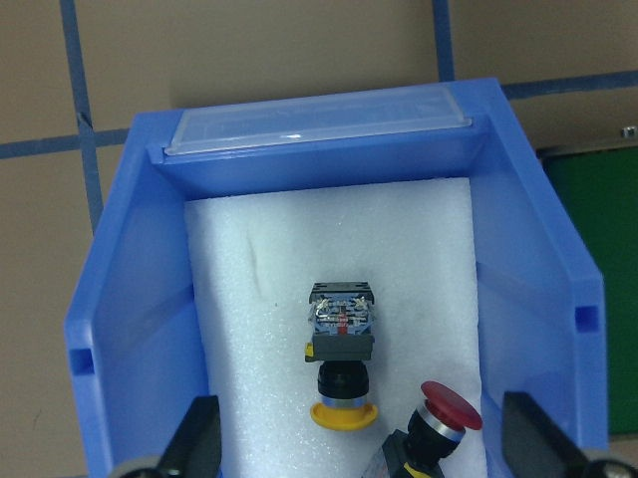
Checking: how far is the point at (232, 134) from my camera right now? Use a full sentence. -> The distance from the camera to the point at (232, 134) is 24 cm.
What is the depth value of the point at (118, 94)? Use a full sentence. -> The point at (118, 94) appears at a camera distance of 31 cm.
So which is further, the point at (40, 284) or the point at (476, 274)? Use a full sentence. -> Between the point at (40, 284) and the point at (476, 274), the greater distance from the camera belongs to the point at (40, 284).
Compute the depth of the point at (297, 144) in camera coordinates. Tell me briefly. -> The depth of the point at (297, 144) is 24 cm.
